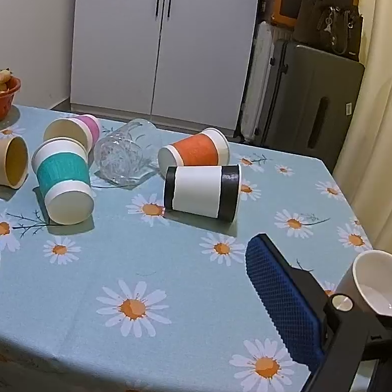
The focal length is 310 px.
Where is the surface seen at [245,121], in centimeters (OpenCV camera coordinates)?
(28.5, -39.6, 166.2)

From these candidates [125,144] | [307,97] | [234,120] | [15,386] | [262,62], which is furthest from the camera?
[234,120]

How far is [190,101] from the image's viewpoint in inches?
66.61

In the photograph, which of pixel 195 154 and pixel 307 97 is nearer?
pixel 195 154

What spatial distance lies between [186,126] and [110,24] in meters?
0.727

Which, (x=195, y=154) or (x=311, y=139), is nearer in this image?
(x=195, y=154)

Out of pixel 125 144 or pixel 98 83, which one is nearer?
pixel 125 144

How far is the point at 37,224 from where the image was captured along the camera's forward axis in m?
0.320

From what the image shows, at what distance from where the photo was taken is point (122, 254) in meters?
0.318

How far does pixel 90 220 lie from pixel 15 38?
1103 millimetres

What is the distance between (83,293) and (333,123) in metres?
1.226

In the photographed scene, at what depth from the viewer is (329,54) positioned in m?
1.059

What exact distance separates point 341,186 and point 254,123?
0.562 metres

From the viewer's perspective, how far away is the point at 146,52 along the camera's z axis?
1538 millimetres

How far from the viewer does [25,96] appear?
1221mm

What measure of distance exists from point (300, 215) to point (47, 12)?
4.739 ft

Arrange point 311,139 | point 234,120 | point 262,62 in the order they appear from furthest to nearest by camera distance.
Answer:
point 234,120 → point 262,62 → point 311,139

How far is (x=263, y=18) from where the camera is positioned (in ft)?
4.624

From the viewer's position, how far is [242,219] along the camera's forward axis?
41.7cm

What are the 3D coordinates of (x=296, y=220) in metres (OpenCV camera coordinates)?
(0.151, 0.038, 0.441)

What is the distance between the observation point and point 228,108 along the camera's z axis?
67.40 inches

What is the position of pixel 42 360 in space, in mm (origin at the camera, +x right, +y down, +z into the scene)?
(-113, 139, 202)

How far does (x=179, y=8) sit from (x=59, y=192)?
4.848 ft
